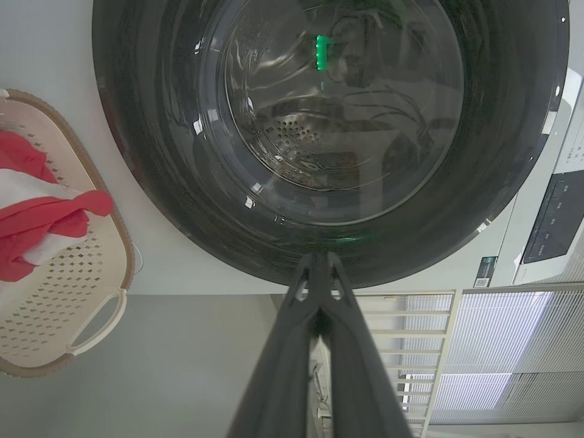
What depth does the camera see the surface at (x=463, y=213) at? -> Around 0.358 m.
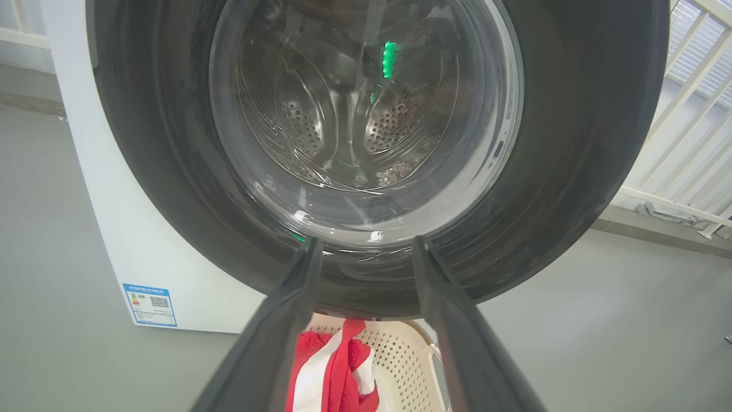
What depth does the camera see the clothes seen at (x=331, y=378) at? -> Around 0.359 m.
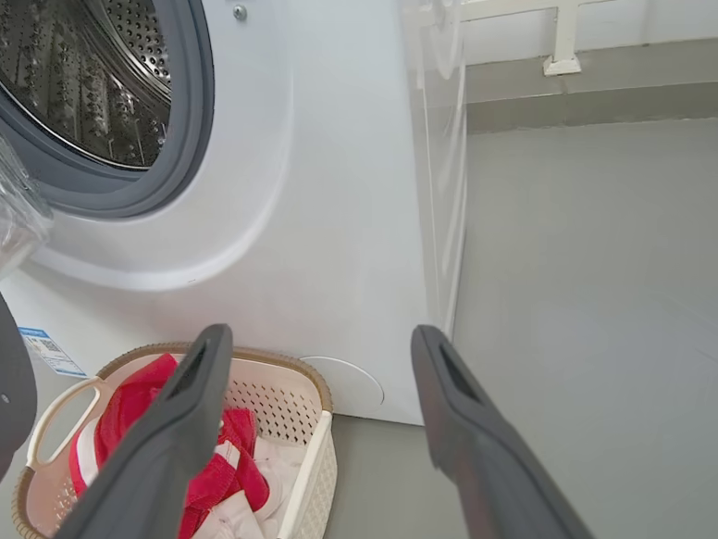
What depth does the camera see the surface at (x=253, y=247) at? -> Around 0.393 m.
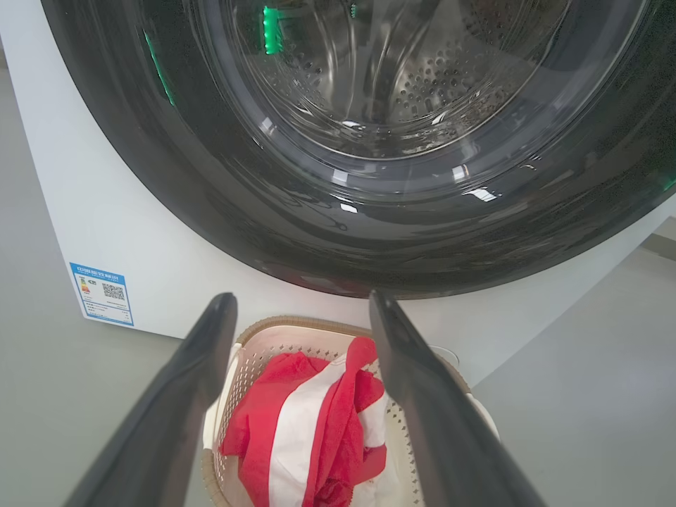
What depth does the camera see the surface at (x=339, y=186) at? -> Around 0.337 m.
